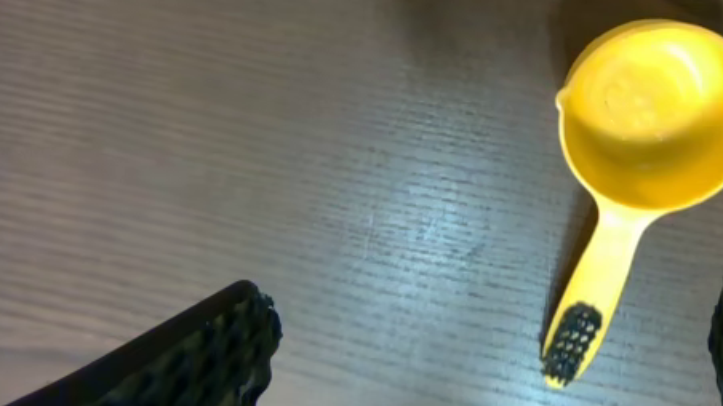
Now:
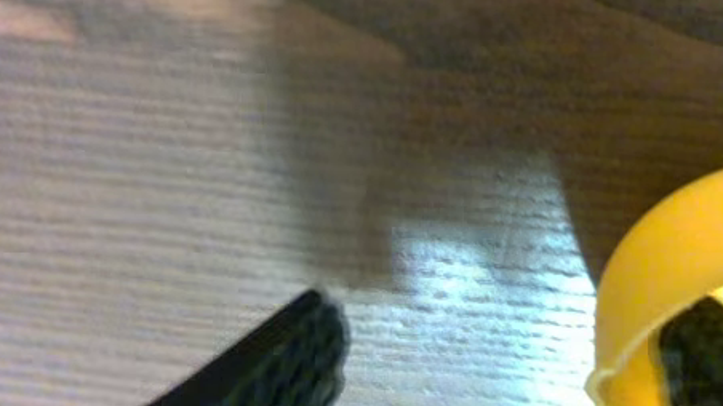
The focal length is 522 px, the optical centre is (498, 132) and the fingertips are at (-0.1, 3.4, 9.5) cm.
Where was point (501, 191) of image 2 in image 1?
[519, 43]
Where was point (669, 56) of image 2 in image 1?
out of view
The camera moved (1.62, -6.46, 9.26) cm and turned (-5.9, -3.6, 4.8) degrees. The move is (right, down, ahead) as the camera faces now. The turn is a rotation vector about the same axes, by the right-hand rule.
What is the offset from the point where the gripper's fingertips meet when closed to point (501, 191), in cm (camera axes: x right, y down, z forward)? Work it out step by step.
In image 1: (519, 43)
Lens distortion: small
Corrected for the turn = (519, 43) rotated by (5.9, 3.6, -4.8) degrees = (543, -17)
Disparity in y = -17 − 191 = -208 px
Pixels from centre = -17 − 132 = -149 px
Depth = (focal length × move down − pixels from centre × move ahead) / disparity = (522 × (-6.46) − (-149) × 9.26) / (-208) = (-3372.12 − (-1379.74)) / (-208) = -1992.38 / (-208) = 9.6 cm
Right of the camera = (x − centre x) × depth / focal length = (501 − 498) × 9.6 / 522 = 0.1 cm
Down from the camera = (y − centre y) × depth / focal length = (191 − 132) × 9.6 / 522 = 1.1 cm
From the fingertips = (right, down, depth) − fingertips = (0.1, 1.1, 9.6) − (-0.1, 3.4, 9.5) = (0.2, -2.3, 0.1) cm
Between the fingers? no
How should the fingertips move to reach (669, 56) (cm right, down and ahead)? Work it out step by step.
In image 1: out of view, so can't triangulate
Depth ≈ 8.9 cm
Right of the camera = (x − centre x) × depth / focal length = (669 − 498) × 8.9 / 522 = 2.9 cm
Down from the camera = (y − centre y) × depth / focal length = (56 − 132) × 8.9 / 522 = -1.3 cm
From the fingertips = (right, down, depth) − fingertips = (2.9, -1.3, 8.9) − (-0.1, 3.4, 9.5) = (3.0, -4.7, -0.6) cm
Between the fingers? no
